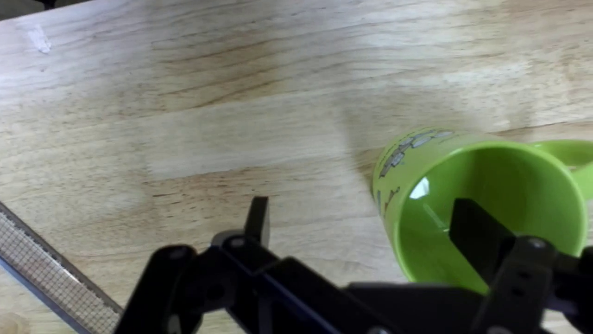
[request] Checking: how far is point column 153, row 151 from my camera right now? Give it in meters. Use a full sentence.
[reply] The camera is separated from point column 153, row 151 by 0.266 meters.
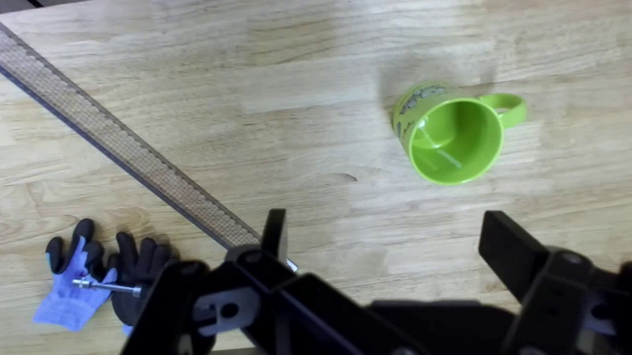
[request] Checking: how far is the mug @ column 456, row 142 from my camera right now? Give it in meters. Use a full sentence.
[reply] The camera is separated from the mug @ column 456, row 142 by 0.400 meters.
